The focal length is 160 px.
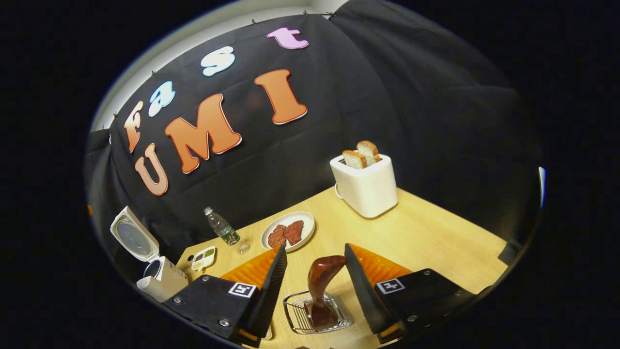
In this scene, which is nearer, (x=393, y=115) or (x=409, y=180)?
(x=393, y=115)

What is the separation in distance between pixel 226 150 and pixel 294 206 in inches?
16.14

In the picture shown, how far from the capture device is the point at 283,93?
57.8 centimetres

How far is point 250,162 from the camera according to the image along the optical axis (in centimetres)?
64.2

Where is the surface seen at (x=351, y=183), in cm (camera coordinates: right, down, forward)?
(10.2, 1.6, 37.9)

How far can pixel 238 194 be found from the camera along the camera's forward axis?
26.73 inches

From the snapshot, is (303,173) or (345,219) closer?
(345,219)

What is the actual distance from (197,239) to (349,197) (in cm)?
98.9

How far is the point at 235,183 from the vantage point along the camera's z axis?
660mm

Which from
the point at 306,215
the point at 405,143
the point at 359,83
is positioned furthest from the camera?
the point at 405,143

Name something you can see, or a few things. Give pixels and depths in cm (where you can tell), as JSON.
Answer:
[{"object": "counter", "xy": [435, 232], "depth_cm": 23.6}, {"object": "spoon", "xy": [321, 290]}, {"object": "wire holder", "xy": [298, 317]}, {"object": "toaster", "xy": [366, 187], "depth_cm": 34.7}, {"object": "bottle", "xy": [221, 227], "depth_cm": 42.8}, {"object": "plate", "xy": [306, 224], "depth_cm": 49.6}]

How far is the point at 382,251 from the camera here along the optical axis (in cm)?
27.6

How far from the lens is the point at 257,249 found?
1.521 feet

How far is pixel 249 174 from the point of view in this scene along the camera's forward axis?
2.159ft

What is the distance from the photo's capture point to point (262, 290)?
2.65 inches

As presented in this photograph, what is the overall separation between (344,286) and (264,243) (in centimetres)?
31.2

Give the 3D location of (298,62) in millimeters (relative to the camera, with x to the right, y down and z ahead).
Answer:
(-62, -623, 542)

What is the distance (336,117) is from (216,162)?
0.589m
